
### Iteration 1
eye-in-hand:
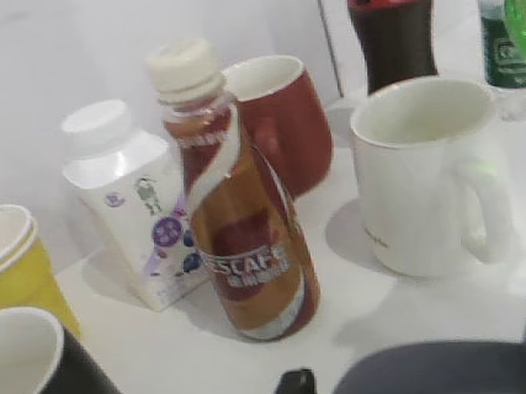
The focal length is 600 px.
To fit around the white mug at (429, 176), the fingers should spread 8 cm.

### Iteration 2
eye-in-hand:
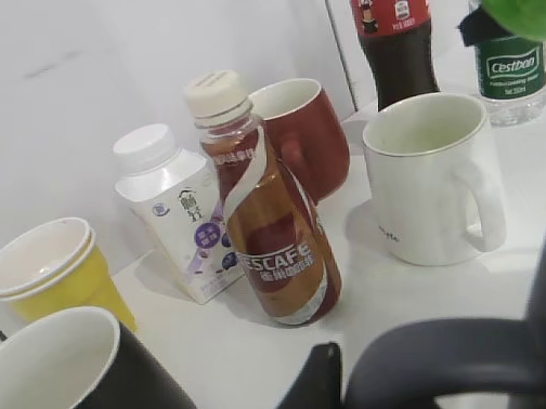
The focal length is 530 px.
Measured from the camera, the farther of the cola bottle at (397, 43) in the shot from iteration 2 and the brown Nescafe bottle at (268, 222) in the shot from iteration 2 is the cola bottle.
